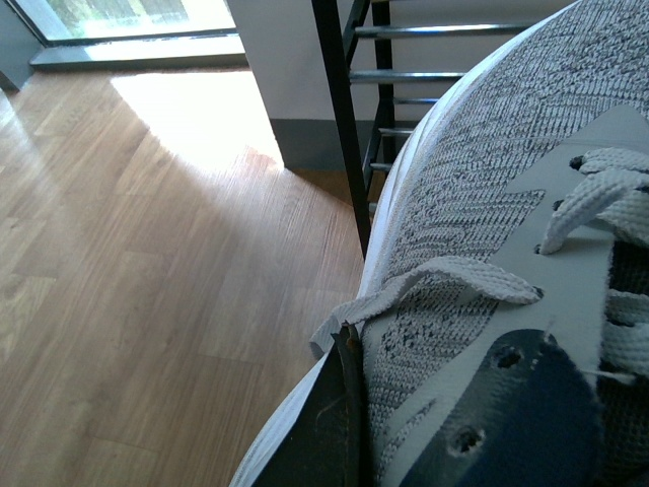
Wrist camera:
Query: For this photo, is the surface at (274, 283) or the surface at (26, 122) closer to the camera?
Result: surface at (274, 283)
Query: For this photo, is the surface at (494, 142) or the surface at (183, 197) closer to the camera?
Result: surface at (494, 142)
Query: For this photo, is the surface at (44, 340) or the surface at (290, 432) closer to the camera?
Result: surface at (290, 432)
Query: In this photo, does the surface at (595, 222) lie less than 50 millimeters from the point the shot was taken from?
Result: no
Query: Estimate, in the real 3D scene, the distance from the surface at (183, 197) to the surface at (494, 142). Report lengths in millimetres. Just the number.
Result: 823
